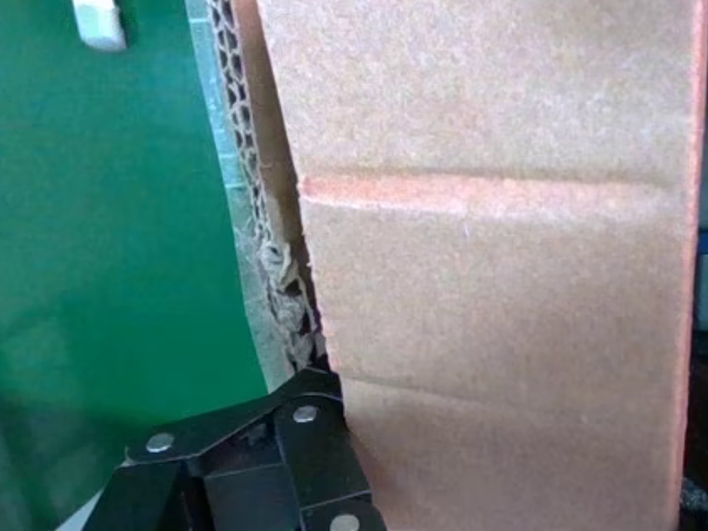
> Guess how far point <119, 186> is from the lens. Report lengths in centimeters. No need to be exact.
124 cm
> Out of point <136, 69> and point <29, 427>, which one is the farther away?
point <29, 427>
> What's the spatial distance between point <201, 208> and point <189, 185>? Report lengths in centimeters. No need to be exact.
4 cm
> Point <119, 186> from point <171, 237>, distance? Report lengths in centimeters. No need to be exact.
11 cm
> How far does the camera sit from point <201, 208>? Report lengths in centimeters. No need to be exact.
119 cm
